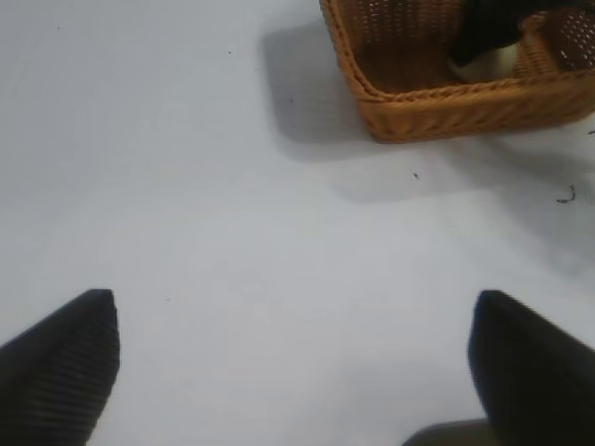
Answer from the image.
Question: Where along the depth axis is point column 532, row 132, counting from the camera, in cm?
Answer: Point column 532, row 132 sits about 45.0 cm away.

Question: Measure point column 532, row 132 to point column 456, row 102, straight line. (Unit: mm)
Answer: That's roughly 111 mm.

